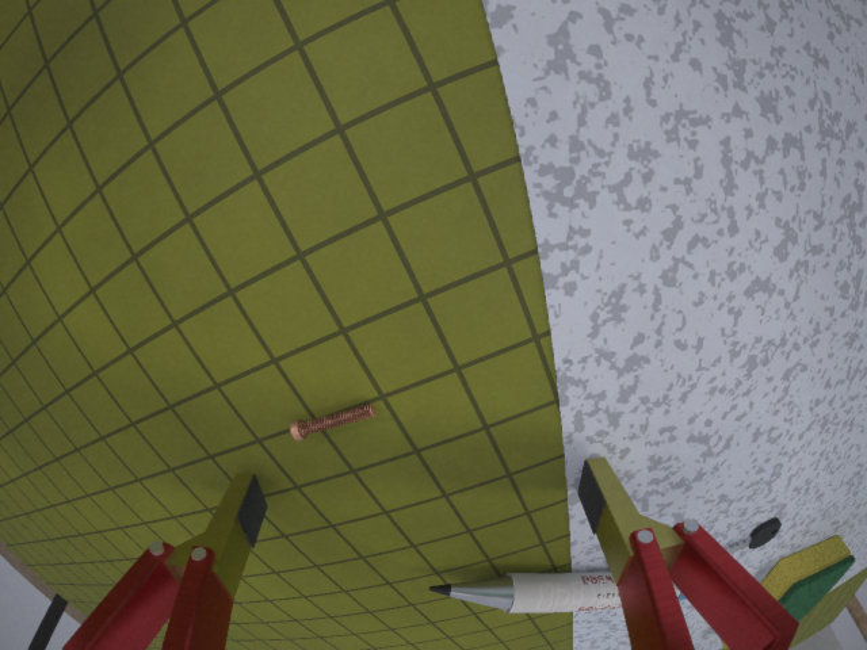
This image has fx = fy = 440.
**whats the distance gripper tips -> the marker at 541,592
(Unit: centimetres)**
7.2 cm

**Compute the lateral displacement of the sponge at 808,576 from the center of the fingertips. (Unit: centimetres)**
Right: 23.5 cm

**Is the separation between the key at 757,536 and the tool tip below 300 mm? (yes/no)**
Yes

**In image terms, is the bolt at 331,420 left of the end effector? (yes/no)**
Yes

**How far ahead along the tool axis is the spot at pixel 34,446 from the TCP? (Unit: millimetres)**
5 mm

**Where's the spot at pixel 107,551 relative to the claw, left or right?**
Left

